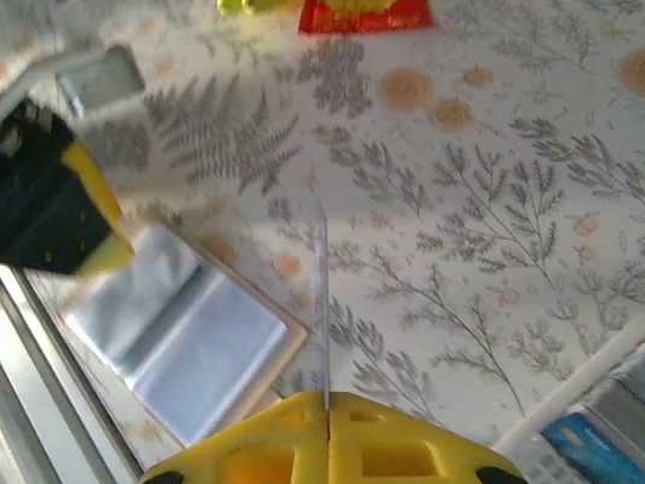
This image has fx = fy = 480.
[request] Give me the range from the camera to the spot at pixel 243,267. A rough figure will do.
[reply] Around 33 centimeters.
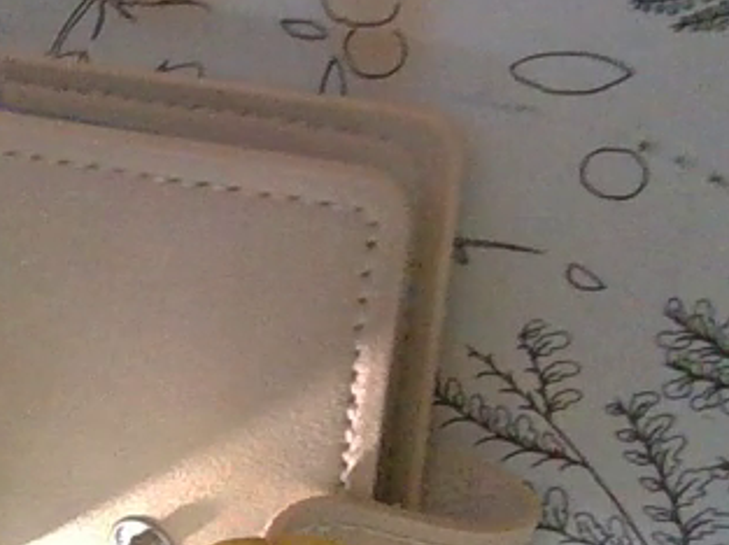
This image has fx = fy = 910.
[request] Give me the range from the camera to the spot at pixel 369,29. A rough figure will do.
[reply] Around 10 centimeters.
